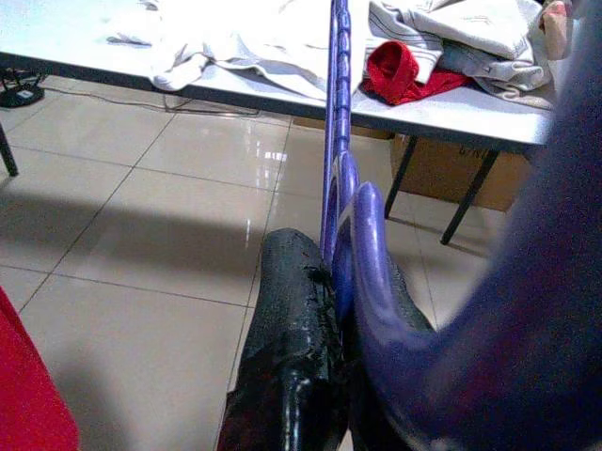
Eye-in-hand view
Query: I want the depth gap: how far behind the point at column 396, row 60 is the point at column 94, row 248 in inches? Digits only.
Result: 26.8
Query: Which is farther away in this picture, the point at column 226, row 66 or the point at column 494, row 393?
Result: point at column 226, row 66
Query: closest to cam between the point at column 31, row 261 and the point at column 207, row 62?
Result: point at column 207, row 62
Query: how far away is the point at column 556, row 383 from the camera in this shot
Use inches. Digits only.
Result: 1.8
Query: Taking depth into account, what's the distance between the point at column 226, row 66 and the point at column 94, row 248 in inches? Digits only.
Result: 34.6
